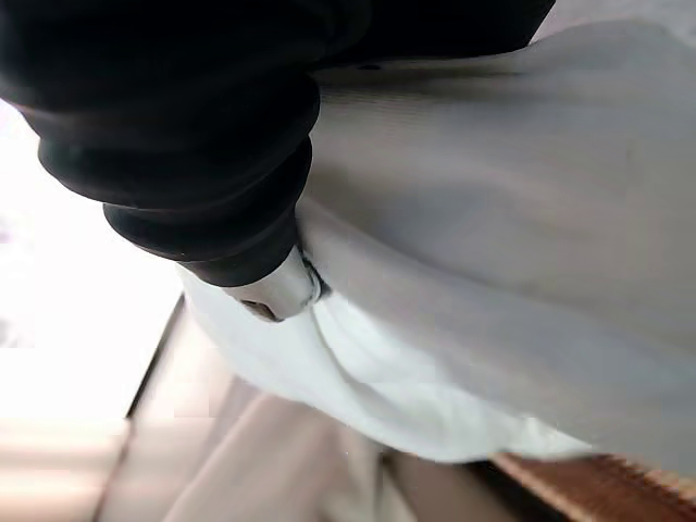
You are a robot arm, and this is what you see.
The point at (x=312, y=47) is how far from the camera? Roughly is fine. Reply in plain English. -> In this image, the depth of the point at (x=312, y=47) is roughly 0.06 meters.
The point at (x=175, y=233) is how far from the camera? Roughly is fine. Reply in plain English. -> In this image, the depth of the point at (x=175, y=233) is roughly 0.07 meters.
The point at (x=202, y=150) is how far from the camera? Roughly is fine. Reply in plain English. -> In this image, the depth of the point at (x=202, y=150) is roughly 0.05 meters.
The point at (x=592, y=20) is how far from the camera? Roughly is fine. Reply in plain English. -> In this image, the depth of the point at (x=592, y=20) is roughly 0.14 meters.
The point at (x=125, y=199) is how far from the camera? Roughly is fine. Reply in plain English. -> In this image, the depth of the point at (x=125, y=199) is roughly 0.06 meters.
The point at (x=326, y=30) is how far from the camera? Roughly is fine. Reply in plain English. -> In this image, the depth of the point at (x=326, y=30) is roughly 0.06 meters.
